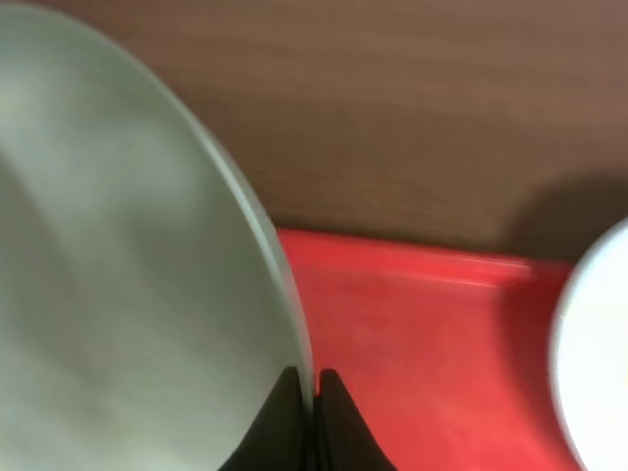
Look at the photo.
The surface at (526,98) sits 12 inches from the camera.
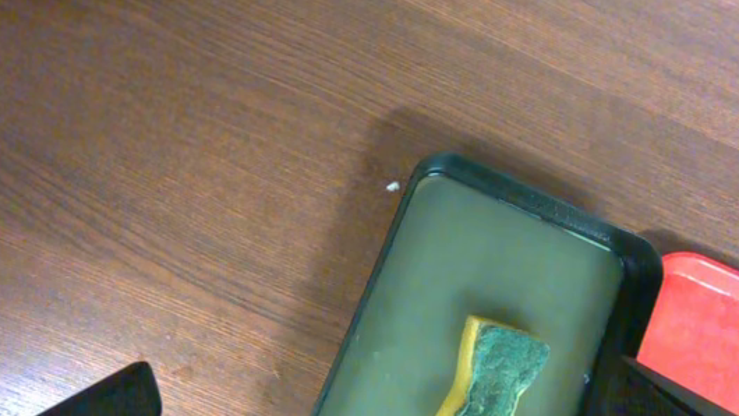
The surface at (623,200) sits 14 inches from the camera.
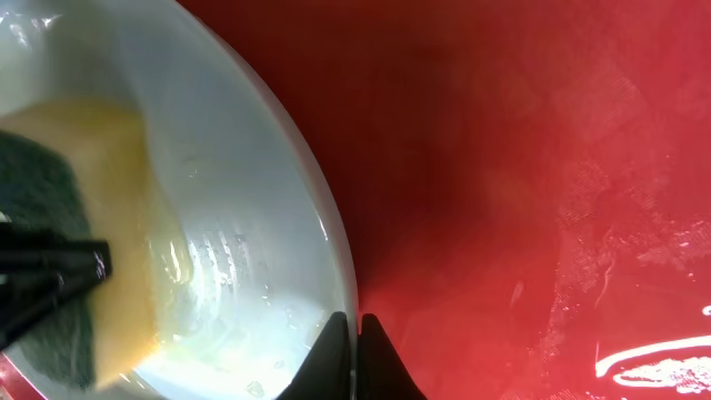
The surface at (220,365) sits 5 inches from the camera.
